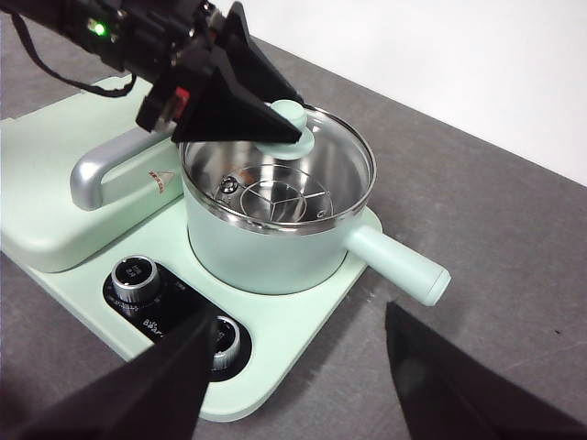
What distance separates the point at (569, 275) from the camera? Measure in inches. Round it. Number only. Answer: 19
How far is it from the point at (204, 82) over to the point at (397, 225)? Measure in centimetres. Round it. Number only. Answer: 33
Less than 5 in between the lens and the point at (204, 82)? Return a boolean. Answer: False
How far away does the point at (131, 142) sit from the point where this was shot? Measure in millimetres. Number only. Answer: 347
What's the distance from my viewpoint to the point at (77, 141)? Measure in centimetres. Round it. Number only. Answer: 39
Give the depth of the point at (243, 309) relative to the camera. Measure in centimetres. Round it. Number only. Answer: 34
